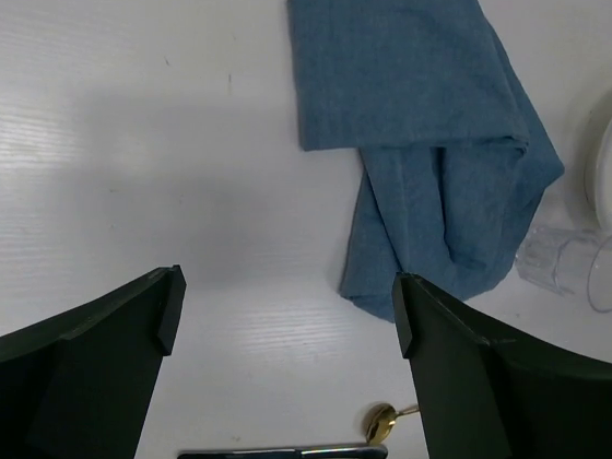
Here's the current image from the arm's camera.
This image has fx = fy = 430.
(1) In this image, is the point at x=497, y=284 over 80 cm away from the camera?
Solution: Nope
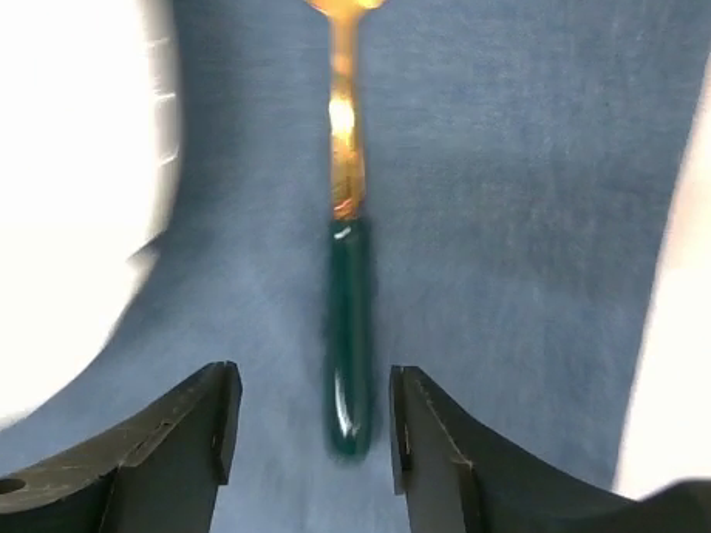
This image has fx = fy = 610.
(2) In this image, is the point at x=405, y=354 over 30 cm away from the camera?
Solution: Nope
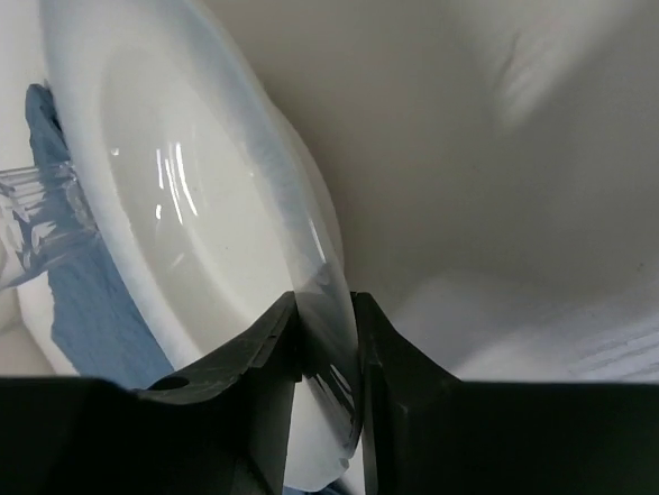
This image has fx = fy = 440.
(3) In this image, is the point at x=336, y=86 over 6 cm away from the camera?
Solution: Yep
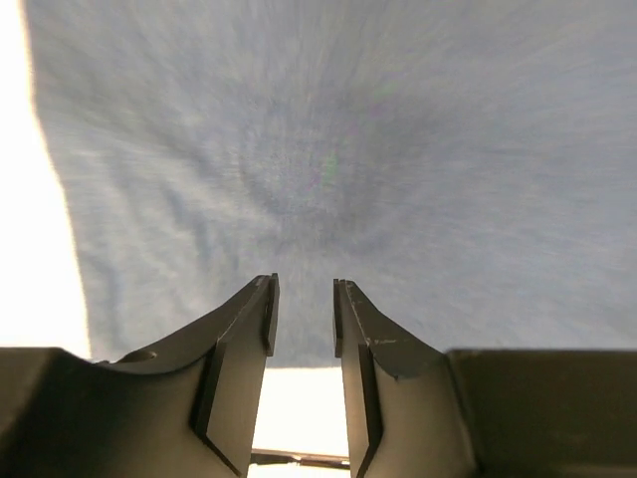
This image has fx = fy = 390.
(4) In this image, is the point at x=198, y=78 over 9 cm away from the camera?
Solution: Yep
